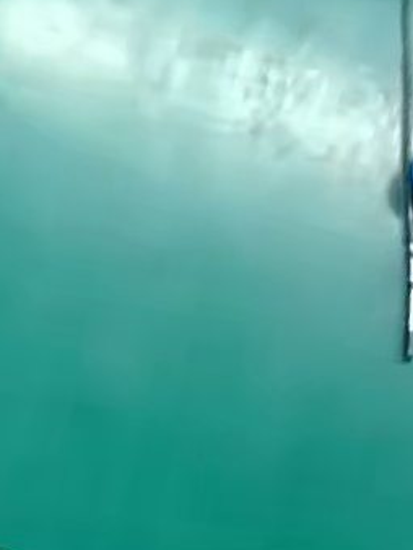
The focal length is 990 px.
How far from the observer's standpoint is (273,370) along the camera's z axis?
1.111 ft

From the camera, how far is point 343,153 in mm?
341

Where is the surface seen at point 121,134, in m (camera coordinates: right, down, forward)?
(-0.028, -0.045, 0.338)

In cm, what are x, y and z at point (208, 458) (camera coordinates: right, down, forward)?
(0.1, 6.3, 33.9)

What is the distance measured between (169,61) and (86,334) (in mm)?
94

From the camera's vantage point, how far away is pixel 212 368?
34.1cm

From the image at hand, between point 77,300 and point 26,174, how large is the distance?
0.044m

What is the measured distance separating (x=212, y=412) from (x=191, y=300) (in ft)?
0.128

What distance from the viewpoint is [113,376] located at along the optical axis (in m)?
0.340

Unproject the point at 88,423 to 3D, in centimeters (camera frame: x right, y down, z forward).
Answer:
(-4.0, 5.1, 33.8)

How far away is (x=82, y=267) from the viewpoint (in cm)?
33.9

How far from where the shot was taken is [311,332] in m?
0.338

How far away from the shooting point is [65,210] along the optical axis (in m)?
0.338

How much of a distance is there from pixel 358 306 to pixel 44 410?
0.112 metres

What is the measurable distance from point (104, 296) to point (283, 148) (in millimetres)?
78

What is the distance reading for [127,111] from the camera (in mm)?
339

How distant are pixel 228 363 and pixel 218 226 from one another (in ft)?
0.152

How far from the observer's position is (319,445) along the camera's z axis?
338 mm
